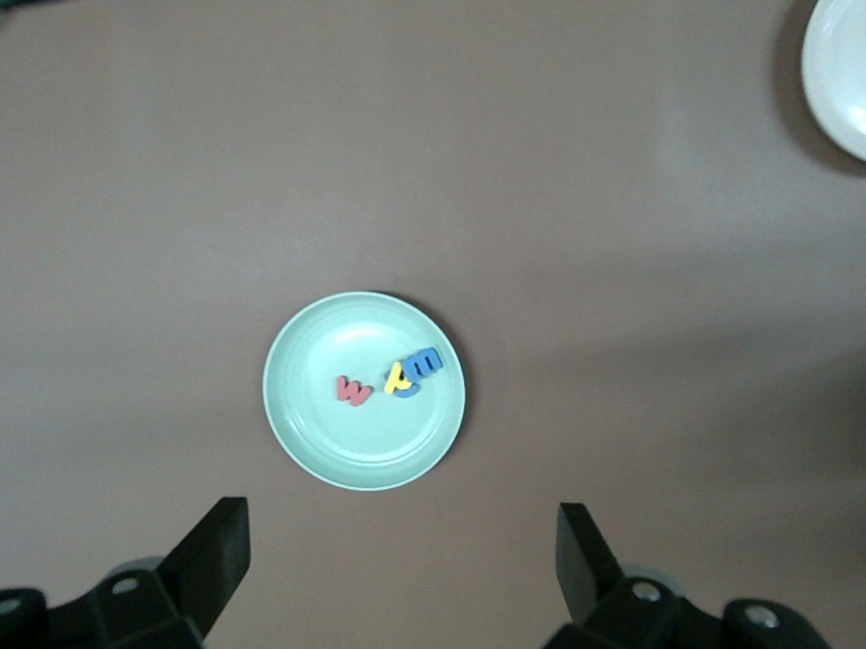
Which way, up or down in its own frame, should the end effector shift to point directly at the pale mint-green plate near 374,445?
It's down.
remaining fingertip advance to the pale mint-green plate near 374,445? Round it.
Still 37 centimetres.
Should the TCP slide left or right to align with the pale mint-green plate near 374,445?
For the pale mint-green plate near 374,445, it's left.
